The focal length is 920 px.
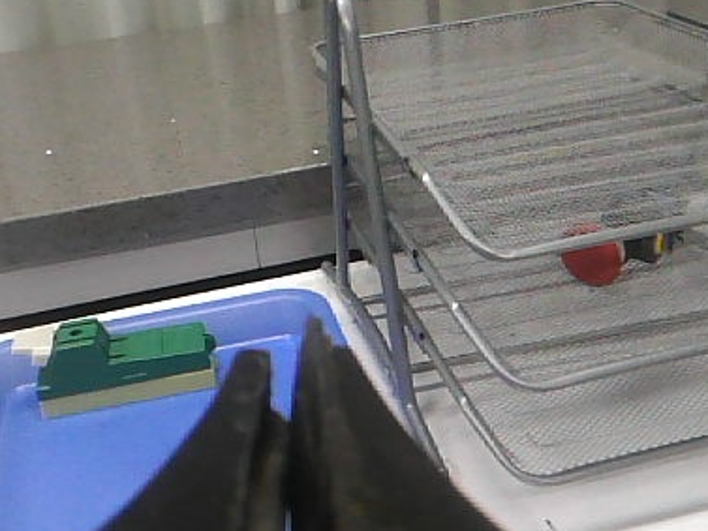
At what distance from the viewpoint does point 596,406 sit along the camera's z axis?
588 mm

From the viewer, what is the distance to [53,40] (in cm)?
119.8

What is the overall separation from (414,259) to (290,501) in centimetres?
40.6

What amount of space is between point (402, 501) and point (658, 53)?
2.204ft

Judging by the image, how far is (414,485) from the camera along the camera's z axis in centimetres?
8.6

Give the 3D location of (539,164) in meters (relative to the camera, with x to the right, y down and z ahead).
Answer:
(0.111, -0.061, 0.555)

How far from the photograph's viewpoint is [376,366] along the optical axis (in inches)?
25.33

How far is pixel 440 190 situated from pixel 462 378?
0.193 m

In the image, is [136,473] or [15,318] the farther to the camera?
[15,318]

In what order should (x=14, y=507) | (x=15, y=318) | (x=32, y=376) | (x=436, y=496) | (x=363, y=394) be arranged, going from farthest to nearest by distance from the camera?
(x=15, y=318)
(x=32, y=376)
(x=14, y=507)
(x=363, y=394)
(x=436, y=496)

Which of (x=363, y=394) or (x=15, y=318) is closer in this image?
(x=363, y=394)

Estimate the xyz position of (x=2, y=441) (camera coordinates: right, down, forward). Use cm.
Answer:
(-22.9, 11.5, 59.9)

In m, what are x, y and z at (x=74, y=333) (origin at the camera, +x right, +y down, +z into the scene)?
(-0.189, 0.046, 0.617)

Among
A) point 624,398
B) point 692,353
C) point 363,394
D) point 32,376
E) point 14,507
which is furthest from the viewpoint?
point 32,376

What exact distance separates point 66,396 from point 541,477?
317 millimetres

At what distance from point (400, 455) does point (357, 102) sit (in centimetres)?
45.7

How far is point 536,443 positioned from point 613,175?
0.163m

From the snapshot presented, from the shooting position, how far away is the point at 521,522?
512 mm

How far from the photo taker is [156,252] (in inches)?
29.20

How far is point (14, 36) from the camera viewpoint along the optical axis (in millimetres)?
1177

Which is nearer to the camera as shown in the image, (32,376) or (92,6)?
(32,376)

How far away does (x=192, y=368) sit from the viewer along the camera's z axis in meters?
0.628

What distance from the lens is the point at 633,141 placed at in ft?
1.881
